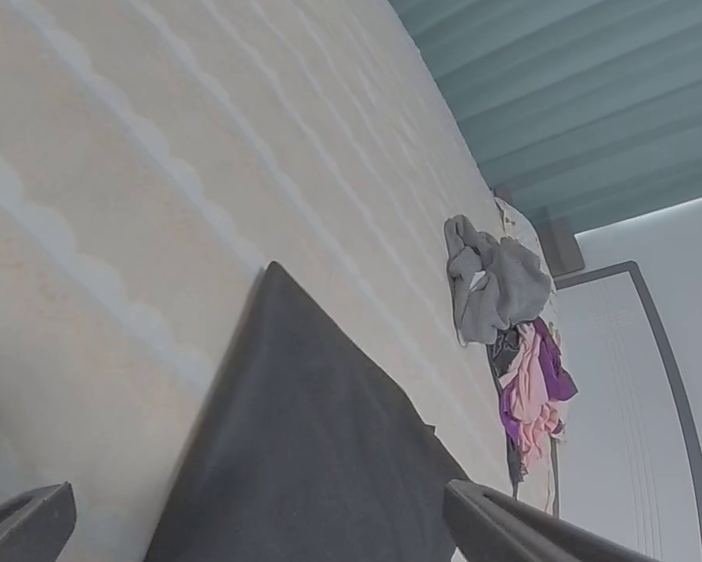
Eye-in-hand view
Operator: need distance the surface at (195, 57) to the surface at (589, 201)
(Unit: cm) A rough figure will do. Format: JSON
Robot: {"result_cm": 191}
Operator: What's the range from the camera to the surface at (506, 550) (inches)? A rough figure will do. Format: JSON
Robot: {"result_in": 3}
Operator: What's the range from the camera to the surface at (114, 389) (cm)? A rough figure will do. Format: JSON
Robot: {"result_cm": 13}
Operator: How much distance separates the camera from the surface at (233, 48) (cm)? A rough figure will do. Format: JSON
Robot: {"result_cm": 27}
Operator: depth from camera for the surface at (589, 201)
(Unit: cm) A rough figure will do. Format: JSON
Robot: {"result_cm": 173}
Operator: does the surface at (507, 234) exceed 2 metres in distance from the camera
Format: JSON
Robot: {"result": false}
